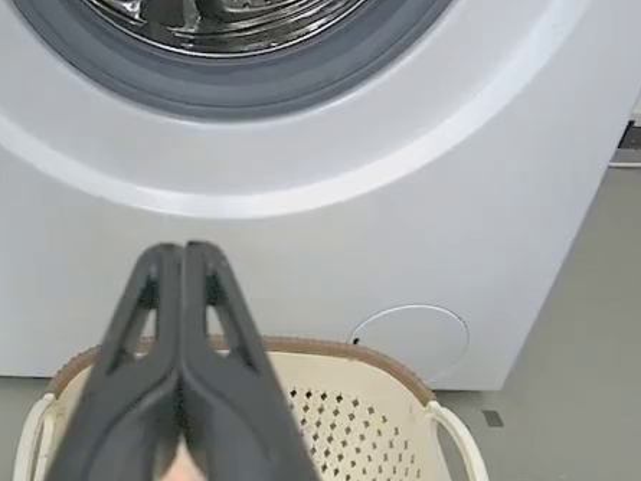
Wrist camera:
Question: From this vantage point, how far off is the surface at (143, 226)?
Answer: 55.2 cm.

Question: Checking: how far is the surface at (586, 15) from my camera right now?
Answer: 49.8 cm.

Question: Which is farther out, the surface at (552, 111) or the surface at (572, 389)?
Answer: The surface at (572, 389).

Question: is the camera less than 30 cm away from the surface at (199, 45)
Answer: No.

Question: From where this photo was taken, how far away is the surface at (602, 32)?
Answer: 50.8 cm.

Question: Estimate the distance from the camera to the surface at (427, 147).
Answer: 55.5 cm.

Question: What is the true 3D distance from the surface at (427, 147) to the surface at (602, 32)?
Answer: 14.0 cm.

